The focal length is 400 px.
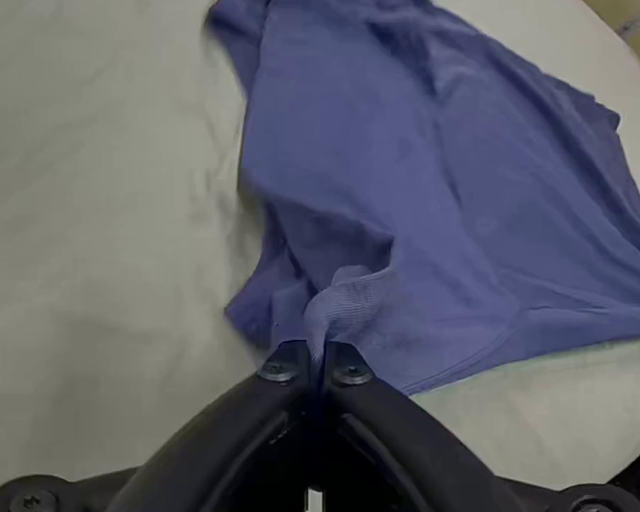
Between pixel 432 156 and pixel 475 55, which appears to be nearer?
pixel 432 156

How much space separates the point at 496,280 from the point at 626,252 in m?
0.207

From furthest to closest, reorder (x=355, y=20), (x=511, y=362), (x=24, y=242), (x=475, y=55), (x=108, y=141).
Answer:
1. (x=475, y=55)
2. (x=355, y=20)
3. (x=511, y=362)
4. (x=108, y=141)
5. (x=24, y=242)

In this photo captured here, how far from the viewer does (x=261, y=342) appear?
0.186 metres

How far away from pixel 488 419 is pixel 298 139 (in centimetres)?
20.5

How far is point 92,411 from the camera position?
0.478 ft

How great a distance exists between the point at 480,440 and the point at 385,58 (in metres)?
0.283

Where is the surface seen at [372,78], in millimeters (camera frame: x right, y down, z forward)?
(38, -128, 269)

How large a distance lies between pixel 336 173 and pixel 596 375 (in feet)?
0.895

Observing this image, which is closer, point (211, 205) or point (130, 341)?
point (130, 341)

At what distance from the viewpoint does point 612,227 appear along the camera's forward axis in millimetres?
341

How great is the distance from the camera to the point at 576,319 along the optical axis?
0.847 feet

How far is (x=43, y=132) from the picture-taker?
0.168 m

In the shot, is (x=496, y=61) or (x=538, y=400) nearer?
(x=538, y=400)

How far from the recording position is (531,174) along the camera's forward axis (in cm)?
31.3

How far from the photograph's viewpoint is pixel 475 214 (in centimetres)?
26.5

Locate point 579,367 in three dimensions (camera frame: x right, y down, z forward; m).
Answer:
(0.201, 0.098, 0.271)

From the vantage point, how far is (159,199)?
0.614 ft

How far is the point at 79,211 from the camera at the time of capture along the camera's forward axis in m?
0.167

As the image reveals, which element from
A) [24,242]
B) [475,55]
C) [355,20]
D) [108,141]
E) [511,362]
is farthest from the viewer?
[475,55]

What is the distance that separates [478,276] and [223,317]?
15.4 cm

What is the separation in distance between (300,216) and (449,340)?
10.4 centimetres

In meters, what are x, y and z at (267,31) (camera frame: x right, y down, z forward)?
(-0.038, -0.154, 0.245)
